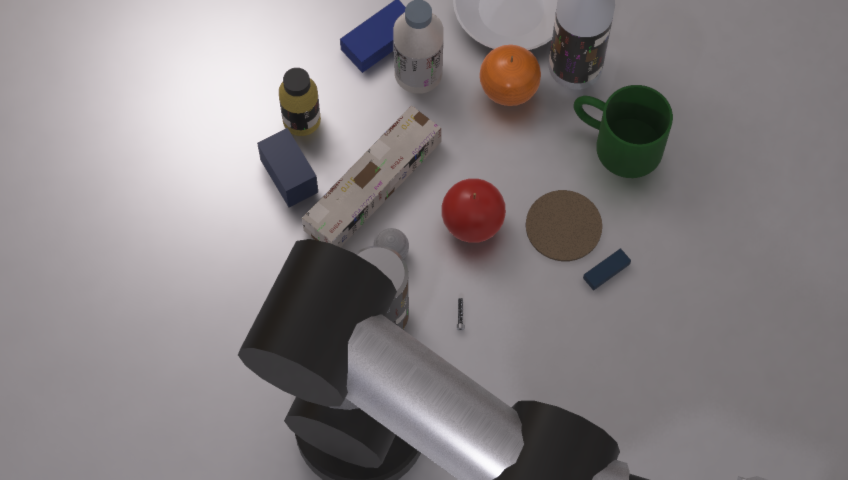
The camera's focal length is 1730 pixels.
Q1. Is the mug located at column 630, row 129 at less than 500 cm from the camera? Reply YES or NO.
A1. YES

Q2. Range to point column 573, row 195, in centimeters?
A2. about 196 cm

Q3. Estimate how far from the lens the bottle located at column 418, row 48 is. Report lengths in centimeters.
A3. about 193 cm

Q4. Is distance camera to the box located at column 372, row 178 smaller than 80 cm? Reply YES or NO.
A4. NO

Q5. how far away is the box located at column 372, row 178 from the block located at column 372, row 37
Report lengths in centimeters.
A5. about 19 cm

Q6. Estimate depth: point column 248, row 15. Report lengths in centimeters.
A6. about 206 cm

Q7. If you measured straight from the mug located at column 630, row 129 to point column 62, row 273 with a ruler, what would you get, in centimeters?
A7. about 67 cm

